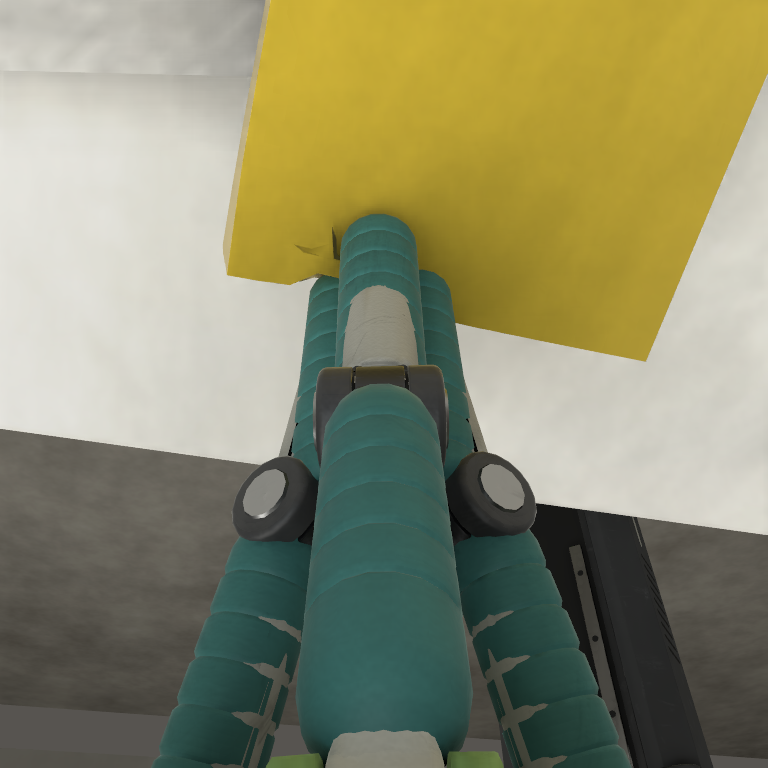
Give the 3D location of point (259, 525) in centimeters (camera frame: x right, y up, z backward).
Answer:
(-1.8, -2.0, -10.2)

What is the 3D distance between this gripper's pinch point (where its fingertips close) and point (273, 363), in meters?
0.125

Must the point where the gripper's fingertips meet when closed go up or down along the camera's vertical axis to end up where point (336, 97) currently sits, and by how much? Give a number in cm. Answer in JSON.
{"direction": "up", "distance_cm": 3.5}

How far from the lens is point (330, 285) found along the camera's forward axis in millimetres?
134

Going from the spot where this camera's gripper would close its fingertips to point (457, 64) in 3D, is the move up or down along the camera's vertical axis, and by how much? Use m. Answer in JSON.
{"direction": "up", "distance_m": 0.041}

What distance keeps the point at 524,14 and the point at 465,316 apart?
5.3 cm

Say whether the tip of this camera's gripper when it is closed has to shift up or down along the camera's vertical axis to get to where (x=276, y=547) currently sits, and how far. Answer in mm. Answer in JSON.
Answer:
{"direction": "down", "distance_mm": 36}

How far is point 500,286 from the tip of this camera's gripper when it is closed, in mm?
25

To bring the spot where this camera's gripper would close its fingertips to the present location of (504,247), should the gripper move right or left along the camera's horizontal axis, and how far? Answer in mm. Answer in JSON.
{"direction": "right", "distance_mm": 24}

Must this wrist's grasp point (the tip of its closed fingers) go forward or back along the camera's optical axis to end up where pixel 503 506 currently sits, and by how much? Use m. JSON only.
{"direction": "back", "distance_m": 0.030}

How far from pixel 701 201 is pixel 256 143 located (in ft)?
0.283

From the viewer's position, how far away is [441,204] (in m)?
0.132

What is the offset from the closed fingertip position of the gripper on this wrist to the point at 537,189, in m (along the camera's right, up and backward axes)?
(0.029, 0.023, -0.002)

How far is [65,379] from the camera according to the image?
0.255m

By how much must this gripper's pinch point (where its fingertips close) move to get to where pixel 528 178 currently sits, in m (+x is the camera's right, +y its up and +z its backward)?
(0.027, 0.024, -0.001)

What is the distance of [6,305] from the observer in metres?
0.230

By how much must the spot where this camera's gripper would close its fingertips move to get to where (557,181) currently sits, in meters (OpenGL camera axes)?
(0.033, 0.024, -0.002)

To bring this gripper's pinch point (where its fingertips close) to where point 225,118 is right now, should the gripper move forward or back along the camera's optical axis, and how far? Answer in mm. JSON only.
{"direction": "forward", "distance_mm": 55}

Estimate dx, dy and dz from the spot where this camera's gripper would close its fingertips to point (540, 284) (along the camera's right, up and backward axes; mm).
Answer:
(32, 6, -10)

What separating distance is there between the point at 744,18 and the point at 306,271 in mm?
90
